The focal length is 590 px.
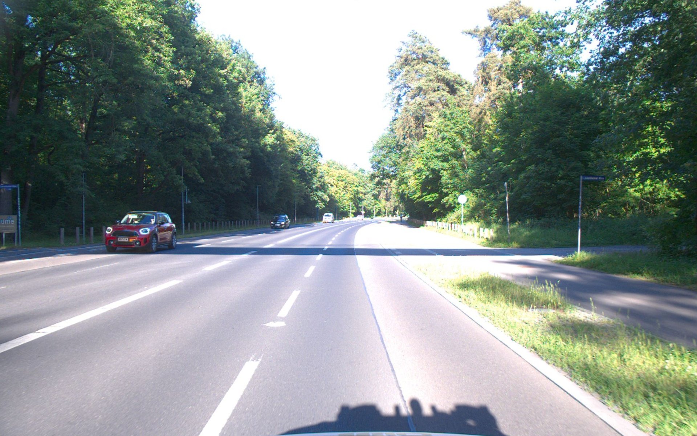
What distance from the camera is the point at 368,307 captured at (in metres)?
10.1

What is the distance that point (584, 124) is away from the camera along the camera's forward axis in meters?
34.8

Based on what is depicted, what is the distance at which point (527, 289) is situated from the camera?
476 inches

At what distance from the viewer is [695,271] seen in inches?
552

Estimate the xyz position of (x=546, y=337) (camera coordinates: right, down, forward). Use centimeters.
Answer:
(248, 150, 754)

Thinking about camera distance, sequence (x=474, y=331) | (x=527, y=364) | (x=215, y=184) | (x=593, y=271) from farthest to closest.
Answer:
(x=215, y=184), (x=593, y=271), (x=474, y=331), (x=527, y=364)

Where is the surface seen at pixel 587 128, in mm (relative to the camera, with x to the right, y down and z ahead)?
(14189, -4982, 35630)

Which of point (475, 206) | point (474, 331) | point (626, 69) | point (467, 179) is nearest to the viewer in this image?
point (474, 331)

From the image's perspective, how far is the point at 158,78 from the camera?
28.8m

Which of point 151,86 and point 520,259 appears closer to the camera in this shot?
point 520,259

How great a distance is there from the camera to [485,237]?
34.2 m

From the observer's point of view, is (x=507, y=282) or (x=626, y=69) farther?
(x=626, y=69)

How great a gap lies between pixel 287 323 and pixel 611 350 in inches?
167

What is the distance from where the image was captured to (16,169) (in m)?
30.4

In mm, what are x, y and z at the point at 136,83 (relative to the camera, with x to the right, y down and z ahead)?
(-10534, -6061, 28361)

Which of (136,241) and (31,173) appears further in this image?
(31,173)

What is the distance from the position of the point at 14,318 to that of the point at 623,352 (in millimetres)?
8176

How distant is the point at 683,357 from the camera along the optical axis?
5699 mm

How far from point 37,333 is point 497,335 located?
19.8 ft

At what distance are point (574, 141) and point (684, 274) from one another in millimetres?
23813

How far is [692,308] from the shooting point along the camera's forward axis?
32.0 feet

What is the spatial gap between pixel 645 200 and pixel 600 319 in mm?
35804

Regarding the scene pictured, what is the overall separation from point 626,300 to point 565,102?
29.0m
